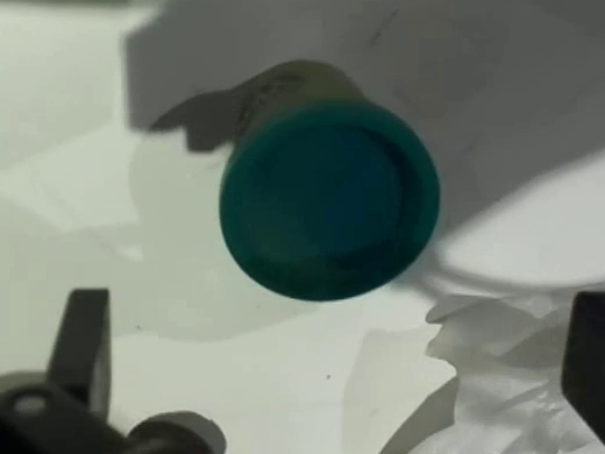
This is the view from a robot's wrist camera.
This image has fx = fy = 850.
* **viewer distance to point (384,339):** 0.290 m
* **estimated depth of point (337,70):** 0.238 m
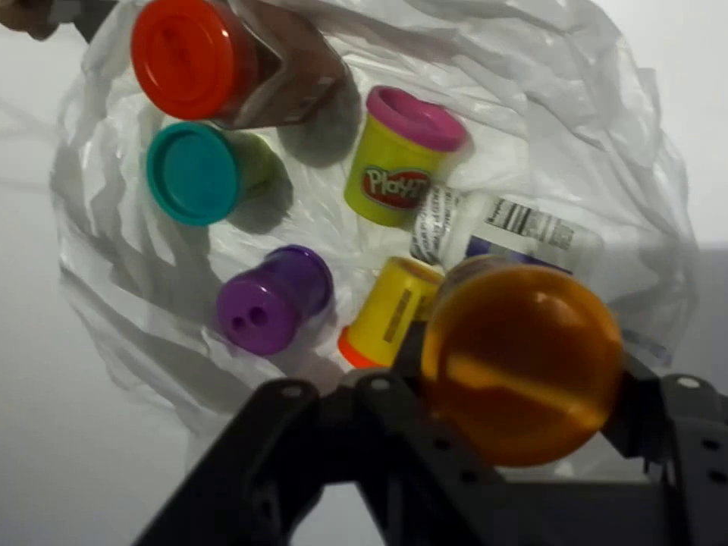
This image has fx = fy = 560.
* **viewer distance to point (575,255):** 0.249 m
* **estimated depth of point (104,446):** 0.453 m
